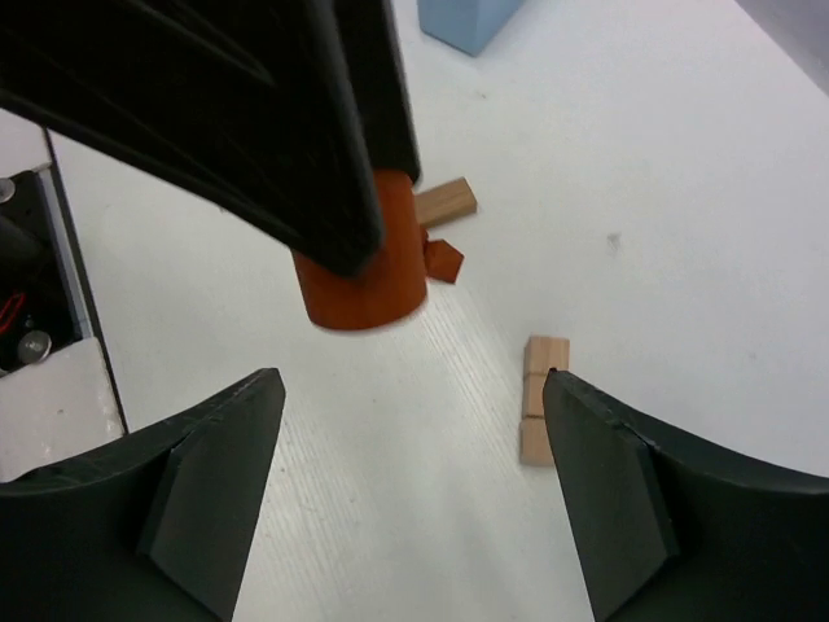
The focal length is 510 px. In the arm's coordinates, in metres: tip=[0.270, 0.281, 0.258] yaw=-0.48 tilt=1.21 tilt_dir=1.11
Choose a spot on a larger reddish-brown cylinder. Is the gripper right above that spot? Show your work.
Larger reddish-brown cylinder: at (376, 298)
Spot straight below the gripper: (410, 380)
Gap right in the picture ≈ -0.004 m
Gap up in the picture ≈ 0.008 m
Picture right, in the arm's axes = (cos(yaw), sin(yaw)) = (cos(-0.48), sin(-0.48)) = (0.887, -0.462)
Picture up, in the arm's axes = (-sin(yaw), cos(yaw)) = (0.462, 0.887)
Move = gap right · picture right + gap up · picture up = -0.004 · (0.887, -0.462) + 0.008 · (0.462, 0.887) = (0.000, 0.009) m
Goal = tip + move = (0.270, 0.281) + (0.000, 0.009) = (0.270, 0.290) m
Length of the move = √(0.000² + 0.009²) = 0.009 m
Lined up (within 0.02 m)? 0.009 < 0.02, so yes
